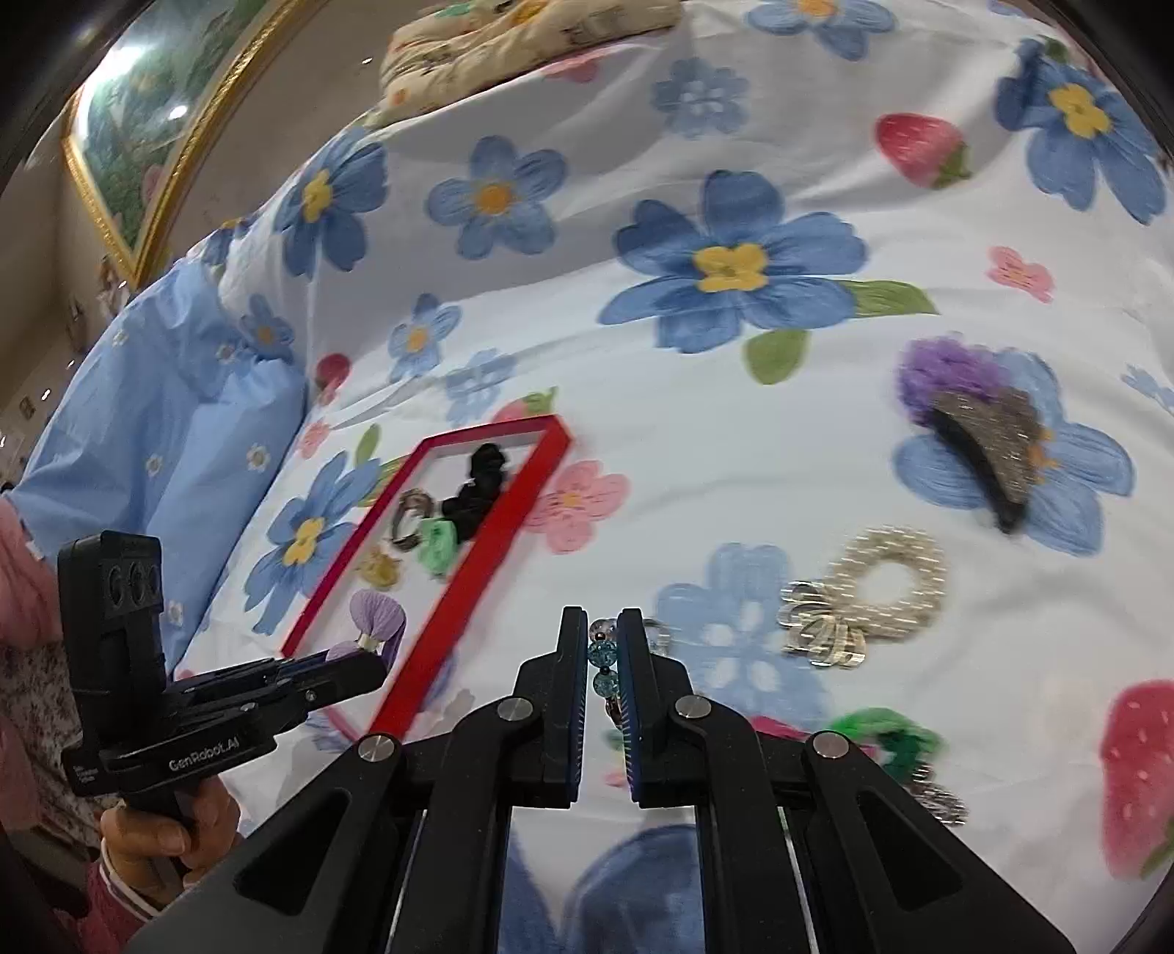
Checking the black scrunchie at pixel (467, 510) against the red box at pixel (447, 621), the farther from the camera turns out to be the black scrunchie.
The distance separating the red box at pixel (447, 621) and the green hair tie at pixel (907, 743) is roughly 0.264 metres.
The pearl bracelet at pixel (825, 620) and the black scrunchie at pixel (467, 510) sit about 0.271 metres from each other.
